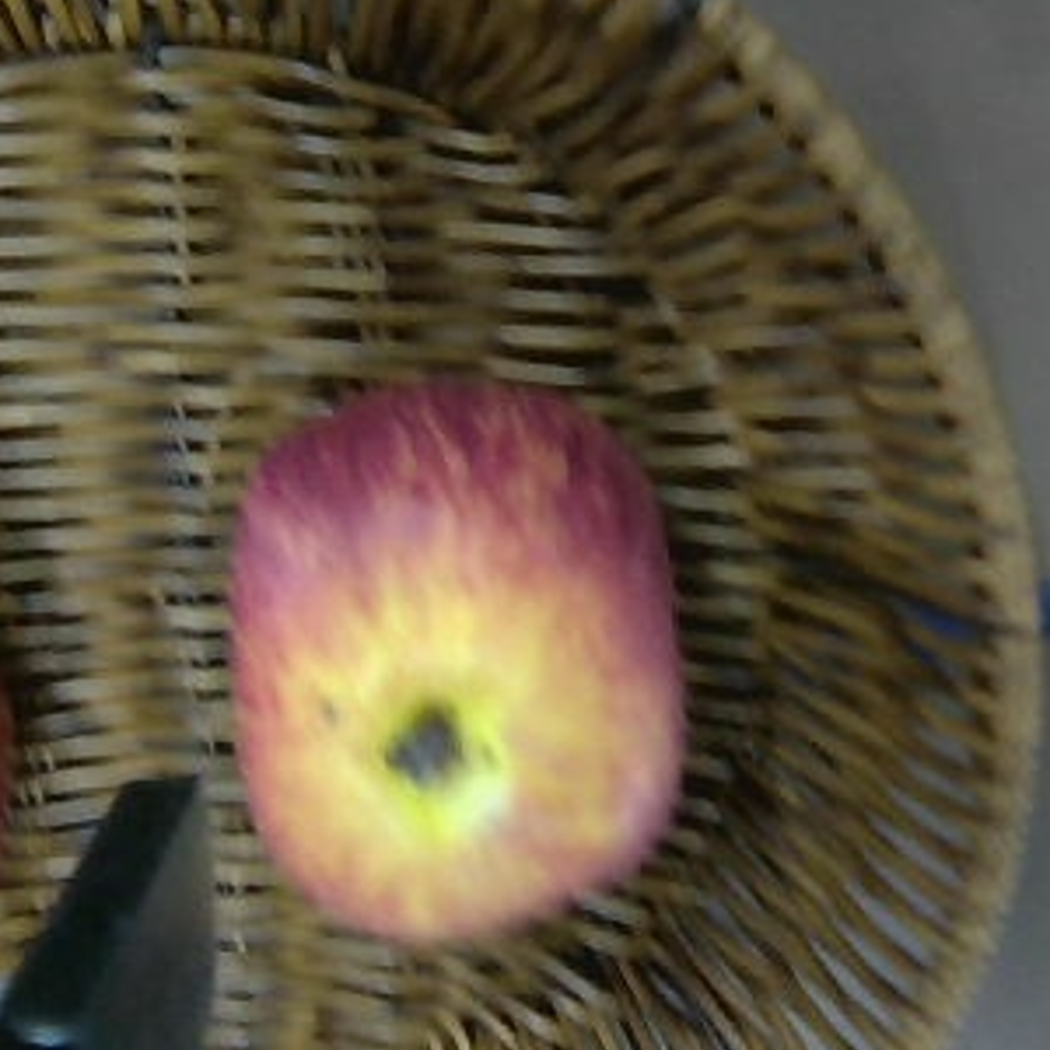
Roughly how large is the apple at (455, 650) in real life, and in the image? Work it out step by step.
Real span ≈ 7.5 cm
Opposite edges: (437, 383), (476, 935)
Apparent span = √((476 - 437)² + (935 - 383)²) = 553 px
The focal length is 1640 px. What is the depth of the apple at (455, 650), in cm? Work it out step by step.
Distance from the camera = focal length · real span / apparent span = 1640 · 7.5 / 553 = 22.2 cm
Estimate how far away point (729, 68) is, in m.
0.226
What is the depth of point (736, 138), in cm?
23.3
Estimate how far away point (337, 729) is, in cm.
21.7
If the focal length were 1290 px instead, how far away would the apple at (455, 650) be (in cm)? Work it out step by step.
Distance from the camera = focal length · real span / apparent span = 1290 · 7.5 / 553 = 17.5 cm
